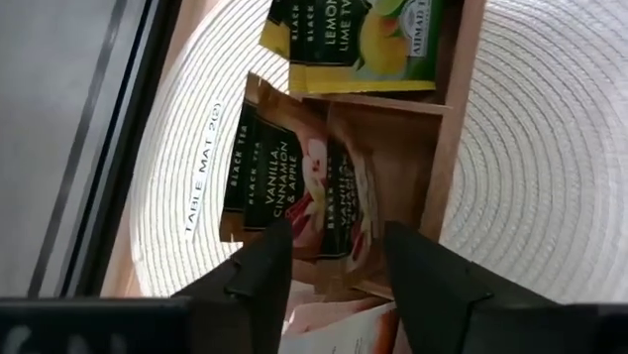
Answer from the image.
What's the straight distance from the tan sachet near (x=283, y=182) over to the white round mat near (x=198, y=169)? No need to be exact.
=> 5 in
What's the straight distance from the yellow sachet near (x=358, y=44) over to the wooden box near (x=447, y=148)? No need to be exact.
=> 2 in
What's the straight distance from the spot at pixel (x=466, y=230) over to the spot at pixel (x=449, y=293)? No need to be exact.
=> 4 in
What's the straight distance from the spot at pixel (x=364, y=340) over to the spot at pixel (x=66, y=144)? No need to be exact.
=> 71 in
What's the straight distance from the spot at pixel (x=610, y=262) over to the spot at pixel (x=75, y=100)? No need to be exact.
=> 75 in
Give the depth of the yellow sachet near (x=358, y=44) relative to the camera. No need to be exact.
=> 6 in
